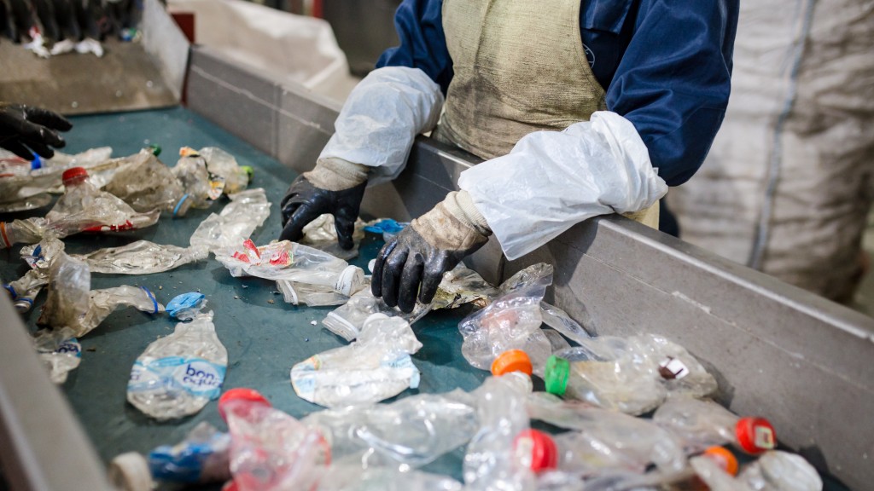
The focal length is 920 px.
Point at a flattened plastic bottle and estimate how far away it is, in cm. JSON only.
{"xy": [361, 366], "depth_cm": 117.5}
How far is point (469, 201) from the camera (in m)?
1.279
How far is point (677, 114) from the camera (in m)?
1.238
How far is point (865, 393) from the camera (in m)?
1.014
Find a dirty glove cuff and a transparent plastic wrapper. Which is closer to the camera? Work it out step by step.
Dirty glove cuff: pixel (336, 174), depth ≈ 152.2 cm
Transparent plastic wrapper: pixel (392, 443), depth ≈ 105.2 cm
Depths: 105.2 < 152.2
Answer: transparent plastic wrapper
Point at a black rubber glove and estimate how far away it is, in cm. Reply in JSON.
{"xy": [423, 257], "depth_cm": 127.1}
